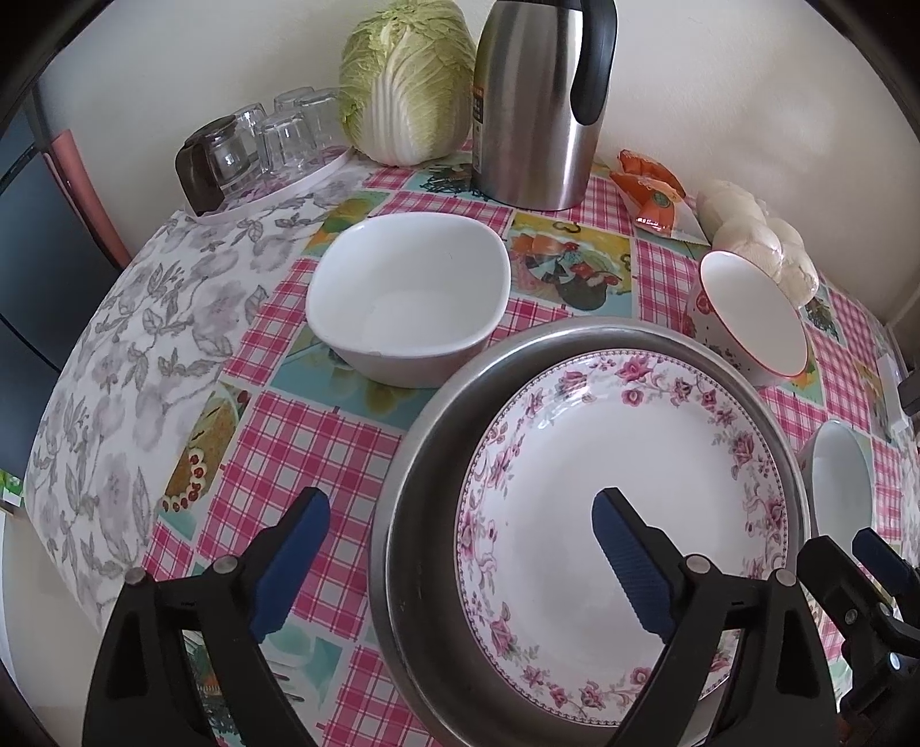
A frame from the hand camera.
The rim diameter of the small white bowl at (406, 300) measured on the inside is 104 mm.
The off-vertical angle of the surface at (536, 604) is 71 degrees.
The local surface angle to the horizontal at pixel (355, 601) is 0 degrees.
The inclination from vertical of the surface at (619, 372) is 36 degrees.
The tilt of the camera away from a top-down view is 30 degrees.
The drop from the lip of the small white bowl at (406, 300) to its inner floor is 58 mm.
